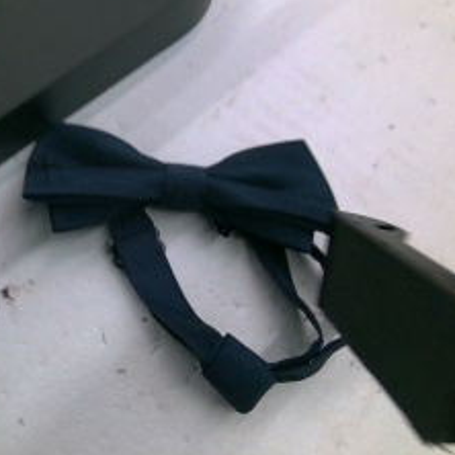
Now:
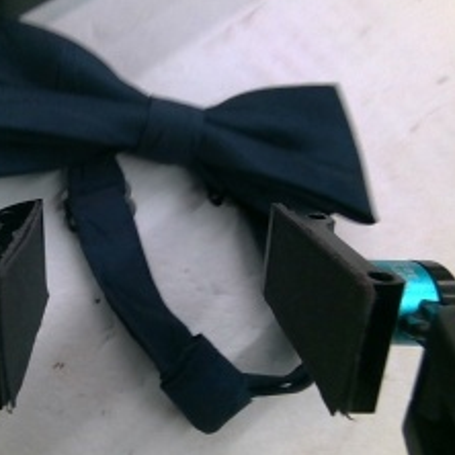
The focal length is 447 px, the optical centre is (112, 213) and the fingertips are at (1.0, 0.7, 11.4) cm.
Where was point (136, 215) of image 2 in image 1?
[166, 251]
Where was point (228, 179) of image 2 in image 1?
[232, 216]
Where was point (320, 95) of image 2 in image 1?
[293, 148]
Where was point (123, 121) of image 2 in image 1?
[148, 182]
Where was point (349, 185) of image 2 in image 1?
[324, 209]
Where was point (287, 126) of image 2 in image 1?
[271, 172]
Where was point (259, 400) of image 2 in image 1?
[284, 386]
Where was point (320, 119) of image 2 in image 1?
[296, 165]
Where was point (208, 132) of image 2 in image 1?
[211, 183]
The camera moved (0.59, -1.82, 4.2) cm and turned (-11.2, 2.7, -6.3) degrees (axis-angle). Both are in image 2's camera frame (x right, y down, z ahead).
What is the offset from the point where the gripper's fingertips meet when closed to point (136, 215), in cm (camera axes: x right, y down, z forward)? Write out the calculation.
Match in image 1: (166, 251)
Lens distortion: small
Without the rotation = (166, 251) rotated by (11.2, -2.7, 6.3) degrees = (145, 168)
Parallax in y = 168 - 215 = -47 px
Pixels from centre = 168 - 213 = -45 px
Depth = (focal length · move down - pixels from centre · move ahead) / parallax = (447 · (-1.82) - (-45) · 4.2) / (-47) = (-813.54 - (-189)) / (-47) = -624.54 / (-47) = 13.3 cm
Right of the camera = (x - centre x) · depth / focal length = (136 - 112) · 13.3 / 447 = 0.7 cm
Down from the camera = (y - centre y) · depth / focal length = (215 - 213) · 13.3 / 447 = 0.1 cm
From the fingertips = (right, down, depth) - fingertips = (0.7, 0.1, 13.3) - (1.0, 0.7, 11.4) = (-0.3, -0.6, 1.9) cm
Between the fingers? no
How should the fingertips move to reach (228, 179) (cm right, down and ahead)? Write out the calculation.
Match in image 1: (232, 216)
Lens distortion: small
Without the rotation = (232, 216) rotated by (11.2, -2.7, 6.3) degrees = (215, 140)
Parallax in y = 140 - 179 = -39 px
Pixels from centre = 140 - 213 = -73 px
Depth = (focal length · move down - pixels from centre · move ahead) / parallax = (447 · (-1.82) - (-73) · 4.2) / (-39) = (-813.54 - (-306.6)) / (-39) = -506.94 / (-39) = 13.0 cm
Right of the camera = (x - centre x) · depth / focal length = (228 - 112) · 13.0 / 447 = 3.4 cm
Down from the camera = (y - centre y) · depth / focal length = (179 - 213) · 13.0 / 447 = -1.0 cm
From the fingertips = (right, down, depth) - fingertips = (3.4, -1.0, 13.0) - (1.0, 0.7, 11.4) = (2.4, -1.7, 1.6) cm
Between the fingers? no
